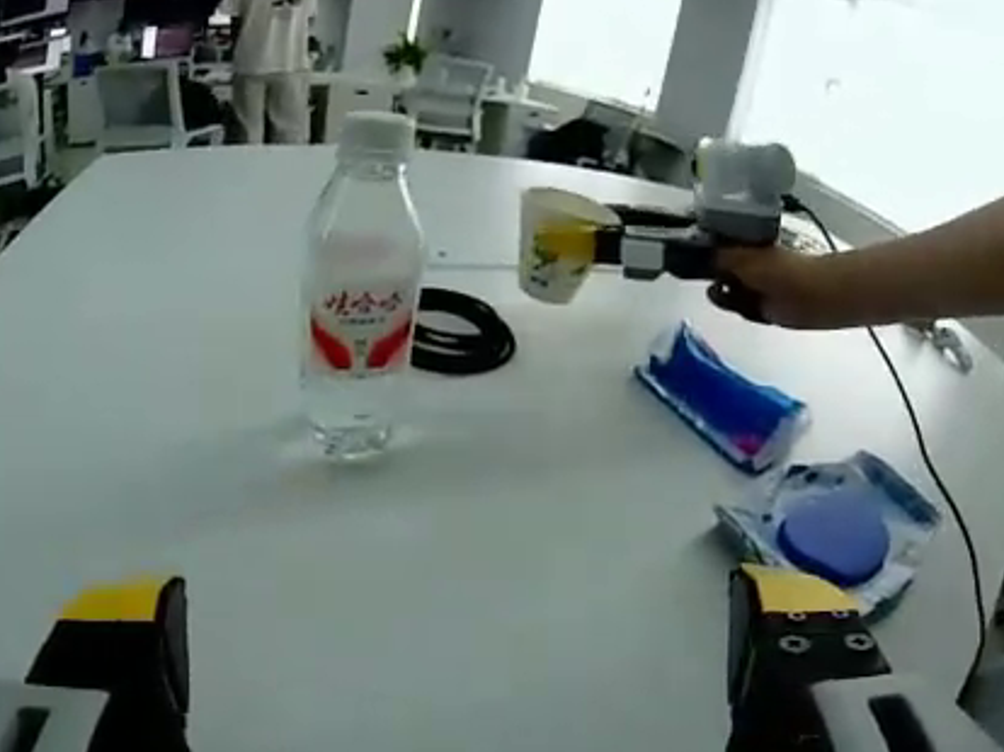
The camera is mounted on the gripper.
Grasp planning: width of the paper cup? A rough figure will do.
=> 6 cm
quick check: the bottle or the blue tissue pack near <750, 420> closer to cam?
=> The bottle
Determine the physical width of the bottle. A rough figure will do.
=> 5 cm
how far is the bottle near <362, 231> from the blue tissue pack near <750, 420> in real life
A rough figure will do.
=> 31 cm
